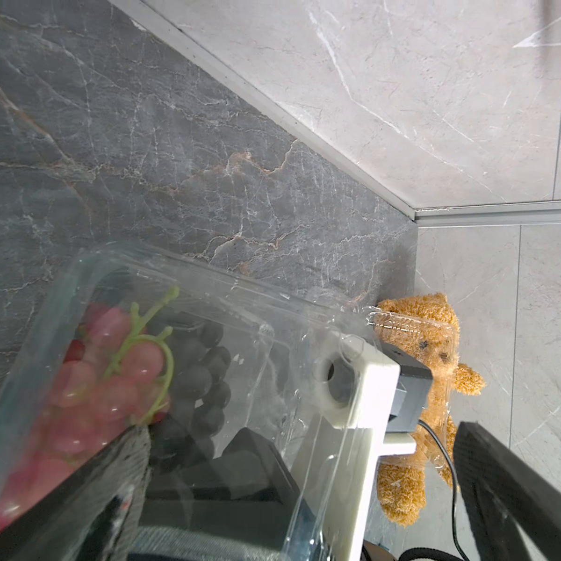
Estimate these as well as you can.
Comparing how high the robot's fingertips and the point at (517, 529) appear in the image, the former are higher.
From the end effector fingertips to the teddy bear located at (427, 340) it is 412 mm.
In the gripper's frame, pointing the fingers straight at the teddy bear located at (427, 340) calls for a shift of 183 mm right and 208 mm down.
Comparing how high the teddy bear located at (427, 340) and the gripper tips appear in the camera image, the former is higher.
